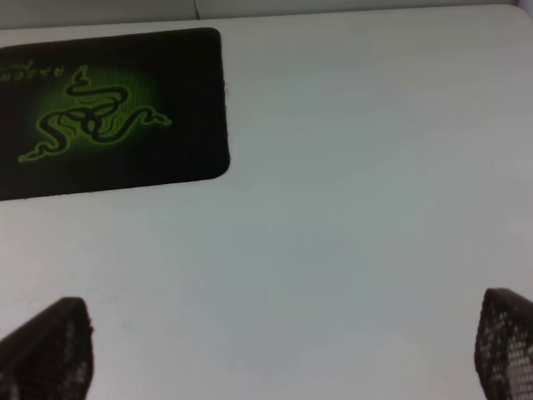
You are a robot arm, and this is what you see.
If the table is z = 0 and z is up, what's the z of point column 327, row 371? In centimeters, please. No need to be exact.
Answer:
0
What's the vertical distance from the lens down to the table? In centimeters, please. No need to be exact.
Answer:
37
